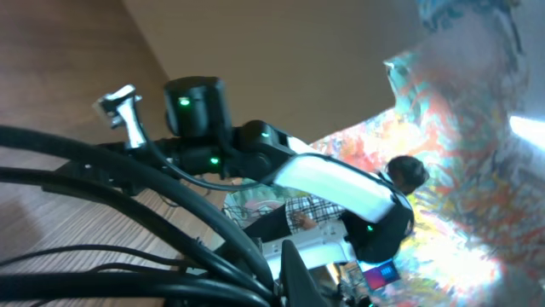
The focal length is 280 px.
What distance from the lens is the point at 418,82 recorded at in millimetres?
2268

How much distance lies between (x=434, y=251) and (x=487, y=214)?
0.62 meters

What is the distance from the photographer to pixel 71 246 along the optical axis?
15.23 inches

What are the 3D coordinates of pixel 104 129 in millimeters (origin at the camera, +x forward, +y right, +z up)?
(537, -331, 49)

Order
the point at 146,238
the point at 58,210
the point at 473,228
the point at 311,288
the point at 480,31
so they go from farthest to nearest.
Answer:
the point at 473,228 → the point at 480,31 → the point at 146,238 → the point at 58,210 → the point at 311,288

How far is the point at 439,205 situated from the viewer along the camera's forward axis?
2673mm

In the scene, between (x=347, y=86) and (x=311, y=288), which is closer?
(x=311, y=288)

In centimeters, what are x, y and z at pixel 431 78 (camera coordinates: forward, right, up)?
(224.4, 129.3, 62.5)

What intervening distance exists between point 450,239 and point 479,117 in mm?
1266

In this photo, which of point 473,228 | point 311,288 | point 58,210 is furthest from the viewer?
point 473,228

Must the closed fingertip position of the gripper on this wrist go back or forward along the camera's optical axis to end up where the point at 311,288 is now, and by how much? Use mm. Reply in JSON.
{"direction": "back", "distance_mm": 34}

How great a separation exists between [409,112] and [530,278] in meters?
2.25

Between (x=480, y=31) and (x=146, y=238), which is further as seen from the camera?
(x=480, y=31)

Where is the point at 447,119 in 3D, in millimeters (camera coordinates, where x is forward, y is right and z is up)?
(2354, 1496, 297)

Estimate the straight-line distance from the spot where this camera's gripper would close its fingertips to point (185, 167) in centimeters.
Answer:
27.4

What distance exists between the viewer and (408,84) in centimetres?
228.5

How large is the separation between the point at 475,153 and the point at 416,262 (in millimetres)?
1264

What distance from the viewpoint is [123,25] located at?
0.77 meters

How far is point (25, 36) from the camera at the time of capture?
45.7 cm

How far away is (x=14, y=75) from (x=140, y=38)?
1.564ft

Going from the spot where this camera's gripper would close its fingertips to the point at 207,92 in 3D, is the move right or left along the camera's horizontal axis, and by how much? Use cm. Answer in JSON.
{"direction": "left", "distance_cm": 7.4}

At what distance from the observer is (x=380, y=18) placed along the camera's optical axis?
0.82 m

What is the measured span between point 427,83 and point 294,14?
188.5 cm

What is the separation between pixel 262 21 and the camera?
0.83 metres

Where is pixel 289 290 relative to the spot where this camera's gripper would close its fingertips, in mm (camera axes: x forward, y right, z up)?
(-35, 5, 4)

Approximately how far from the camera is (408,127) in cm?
240.5

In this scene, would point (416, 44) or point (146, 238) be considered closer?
point (146, 238)
